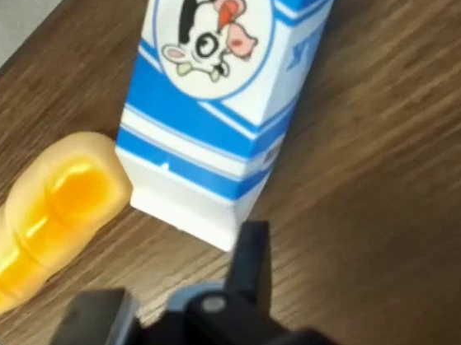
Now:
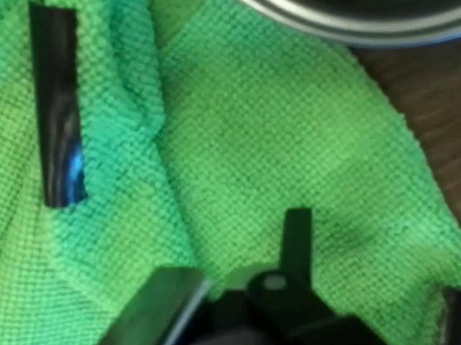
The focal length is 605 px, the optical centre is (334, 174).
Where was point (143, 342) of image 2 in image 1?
on the gripper
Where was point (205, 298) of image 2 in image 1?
on the gripper
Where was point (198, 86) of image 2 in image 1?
out of view
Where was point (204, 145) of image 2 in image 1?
out of view
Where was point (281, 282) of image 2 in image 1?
on the gripper
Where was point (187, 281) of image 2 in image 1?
on the gripper
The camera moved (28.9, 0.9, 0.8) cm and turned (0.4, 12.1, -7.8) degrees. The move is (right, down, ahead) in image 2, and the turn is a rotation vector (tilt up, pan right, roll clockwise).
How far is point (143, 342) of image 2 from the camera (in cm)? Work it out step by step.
In image 1: it moves with the camera, so can't triangulate
Depth by eye ≈ 10.1 cm
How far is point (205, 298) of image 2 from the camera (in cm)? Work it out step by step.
In image 1: it moves with the camera, so can't triangulate
Depth by eye ≈ 11.9 cm
